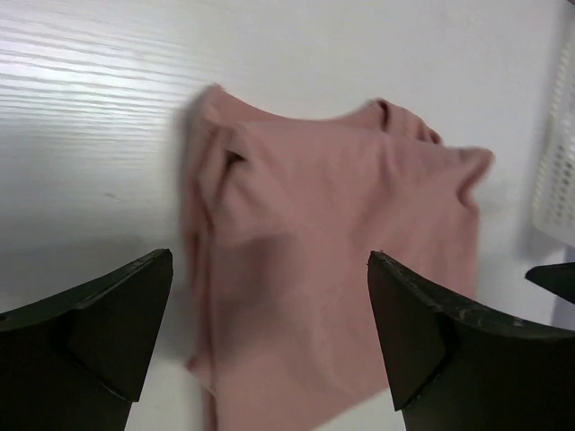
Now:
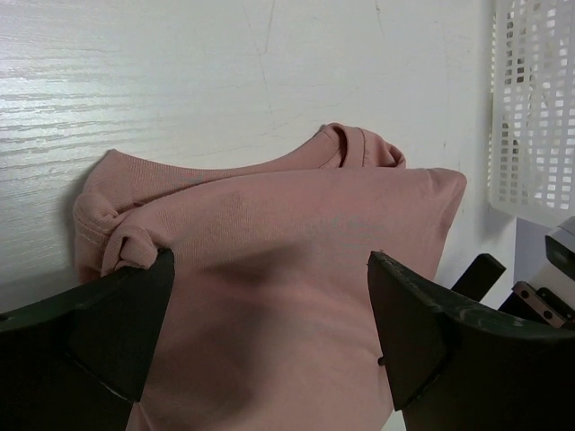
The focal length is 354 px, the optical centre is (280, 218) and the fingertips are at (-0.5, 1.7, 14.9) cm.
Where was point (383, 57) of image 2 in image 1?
[438, 57]
